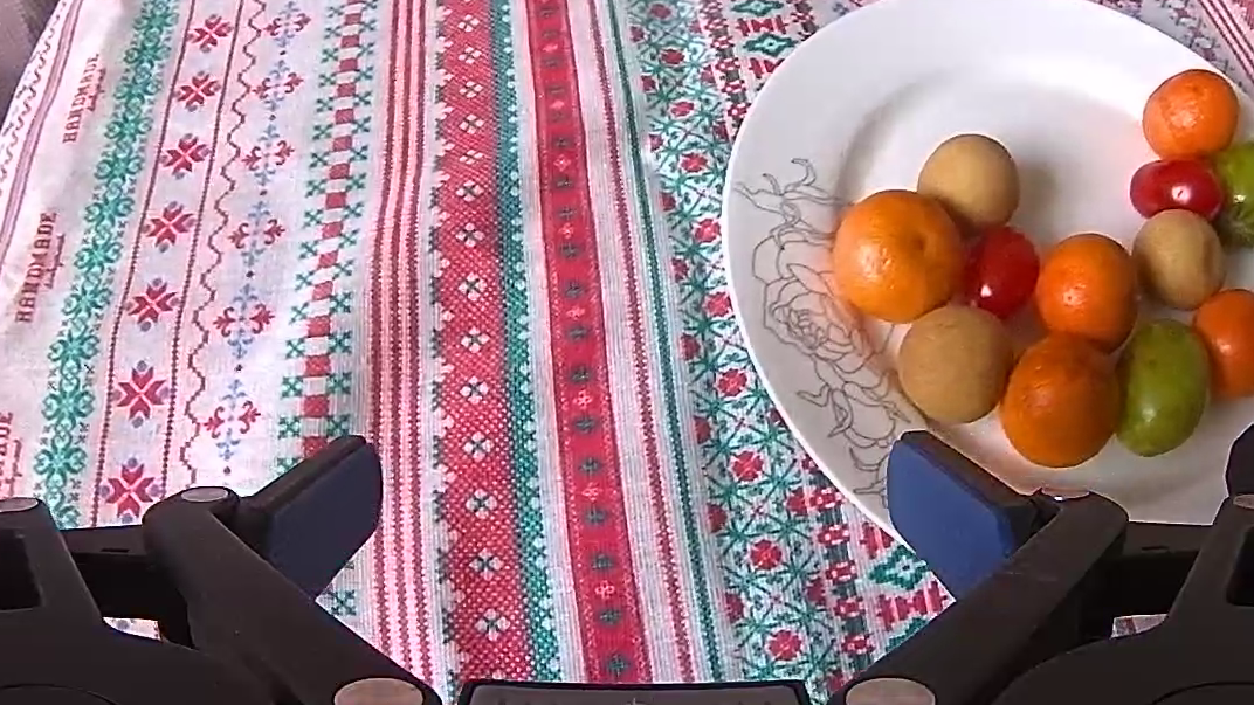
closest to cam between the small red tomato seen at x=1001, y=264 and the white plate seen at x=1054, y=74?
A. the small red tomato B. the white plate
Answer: A. the small red tomato
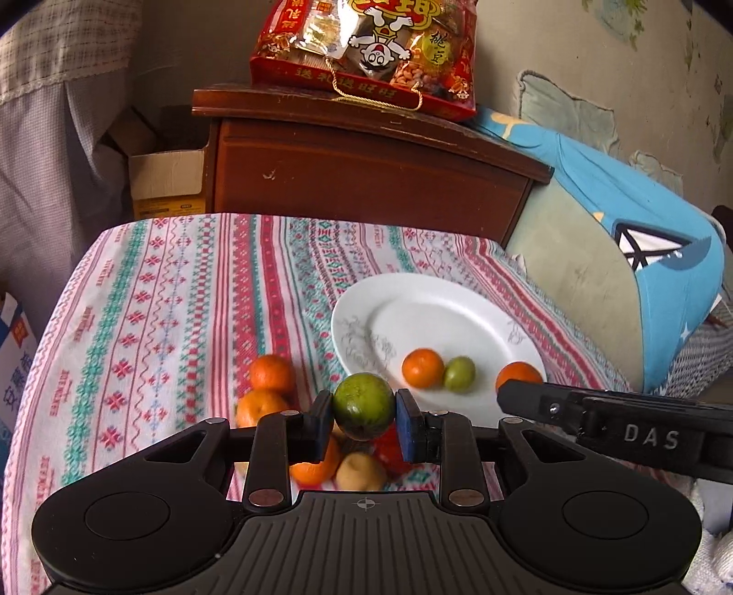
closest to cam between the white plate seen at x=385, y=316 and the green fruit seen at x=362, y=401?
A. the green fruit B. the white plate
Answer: A. the green fruit
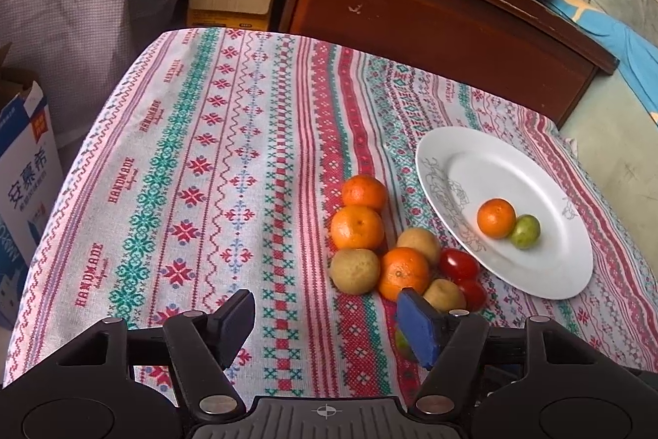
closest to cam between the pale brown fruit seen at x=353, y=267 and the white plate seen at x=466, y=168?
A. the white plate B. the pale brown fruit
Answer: B. the pale brown fruit
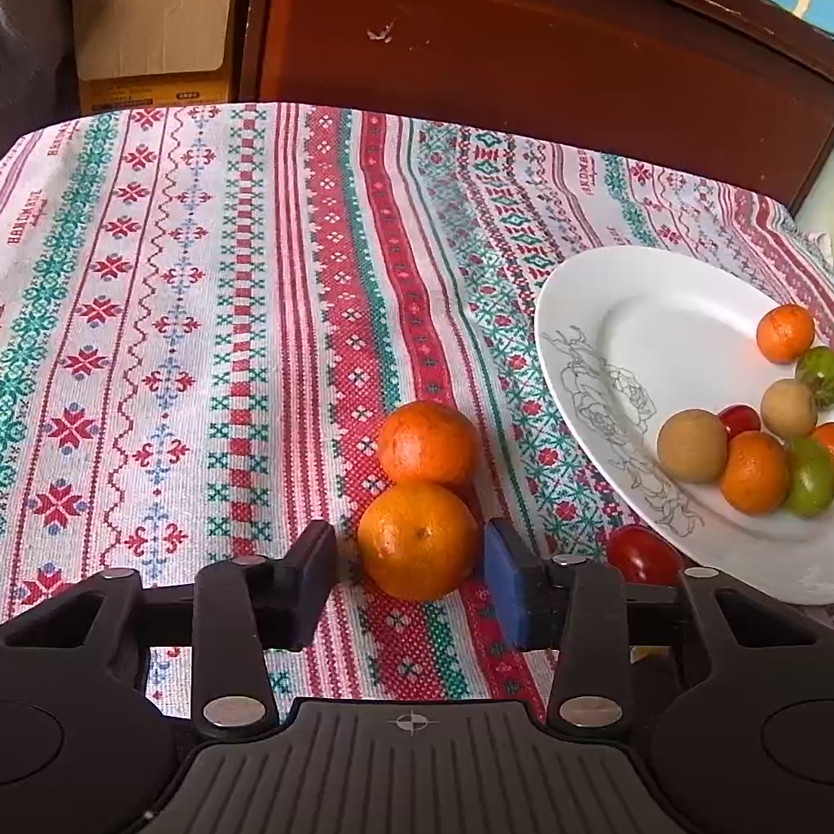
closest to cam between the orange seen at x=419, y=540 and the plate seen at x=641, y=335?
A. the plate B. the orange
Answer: B. the orange
